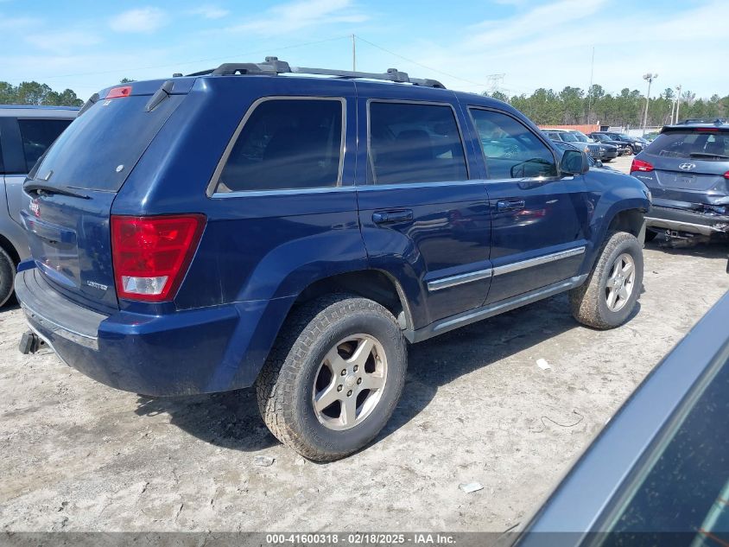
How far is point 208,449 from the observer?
10.5 ft

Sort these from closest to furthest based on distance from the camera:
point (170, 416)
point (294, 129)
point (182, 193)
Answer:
point (182, 193)
point (294, 129)
point (170, 416)

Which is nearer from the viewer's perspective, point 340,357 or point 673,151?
point 340,357

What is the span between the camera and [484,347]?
462cm

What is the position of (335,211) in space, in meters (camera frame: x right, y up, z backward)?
(-0.15, 0.32, -2.88)

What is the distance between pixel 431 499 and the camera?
9.07 feet

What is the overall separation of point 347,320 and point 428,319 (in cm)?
70

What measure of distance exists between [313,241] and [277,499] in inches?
50.1

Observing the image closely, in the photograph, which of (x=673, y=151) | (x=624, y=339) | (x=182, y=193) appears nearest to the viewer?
(x=182, y=193)

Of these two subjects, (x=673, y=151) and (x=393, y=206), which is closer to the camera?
(x=393, y=206)

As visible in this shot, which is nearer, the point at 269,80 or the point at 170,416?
the point at 269,80

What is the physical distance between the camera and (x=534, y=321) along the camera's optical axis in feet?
17.3

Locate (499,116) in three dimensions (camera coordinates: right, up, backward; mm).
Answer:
(961, 1118, -4038)

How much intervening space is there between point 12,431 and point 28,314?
0.81 metres

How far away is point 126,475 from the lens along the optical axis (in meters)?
2.95

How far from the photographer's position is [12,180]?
531 cm

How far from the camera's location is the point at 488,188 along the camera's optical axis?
12.1ft

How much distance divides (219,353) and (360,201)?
3.49ft

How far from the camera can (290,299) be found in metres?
2.73

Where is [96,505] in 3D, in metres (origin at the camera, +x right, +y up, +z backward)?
(-1.28, -1.11, -2.72)

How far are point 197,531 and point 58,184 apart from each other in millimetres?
1868

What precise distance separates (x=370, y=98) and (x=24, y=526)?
273 centimetres

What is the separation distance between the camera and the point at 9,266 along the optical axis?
5362 millimetres
